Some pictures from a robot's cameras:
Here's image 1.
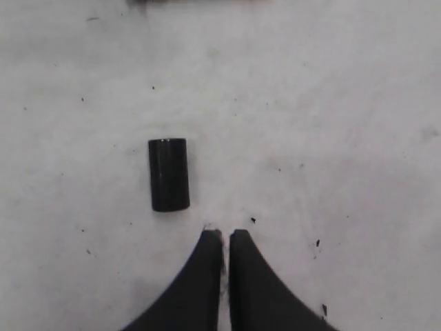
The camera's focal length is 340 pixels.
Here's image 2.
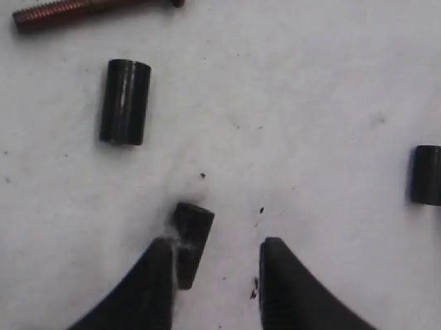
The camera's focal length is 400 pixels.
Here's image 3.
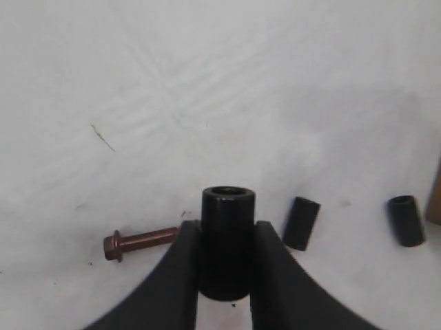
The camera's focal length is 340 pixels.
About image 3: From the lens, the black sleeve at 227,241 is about 10.3 centimetres away.
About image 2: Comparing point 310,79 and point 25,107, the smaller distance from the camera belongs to point 25,107.
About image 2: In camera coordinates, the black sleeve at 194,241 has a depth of 17.8 centimetres.
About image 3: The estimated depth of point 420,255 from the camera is 28.0 centimetres.
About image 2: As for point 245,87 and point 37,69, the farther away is point 245,87.
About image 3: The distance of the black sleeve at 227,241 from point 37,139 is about 17.7 centimetres.
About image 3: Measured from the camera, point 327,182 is 26.0 centimetres away.
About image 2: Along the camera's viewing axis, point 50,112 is 16.2 centimetres out.
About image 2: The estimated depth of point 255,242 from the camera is 10.4 centimetres.
